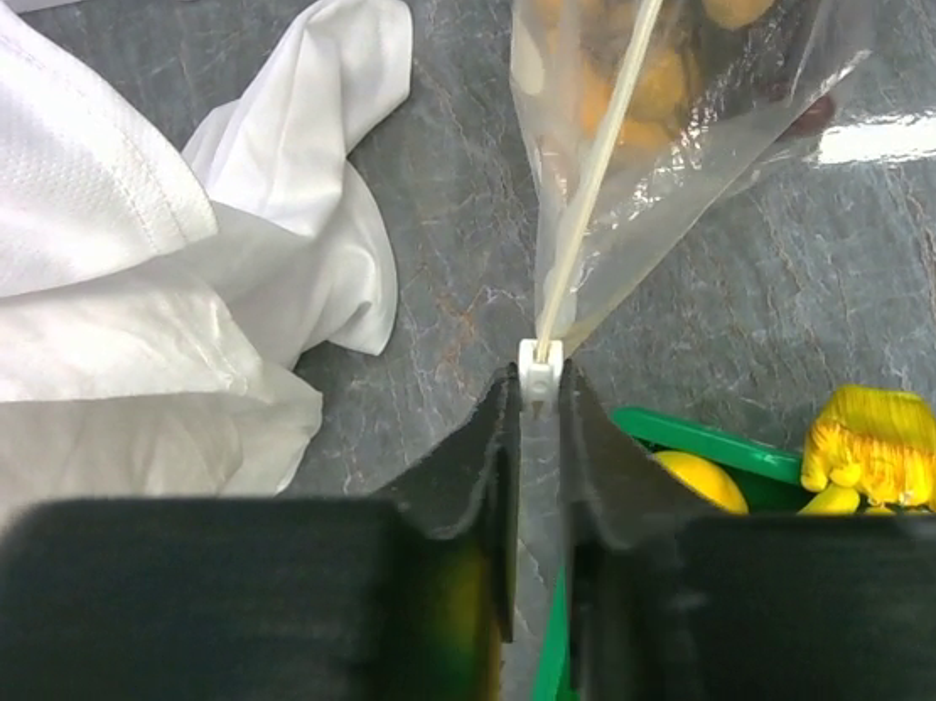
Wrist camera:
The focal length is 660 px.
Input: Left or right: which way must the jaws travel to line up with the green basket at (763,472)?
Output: right
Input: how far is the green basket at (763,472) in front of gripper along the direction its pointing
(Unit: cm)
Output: 3.5
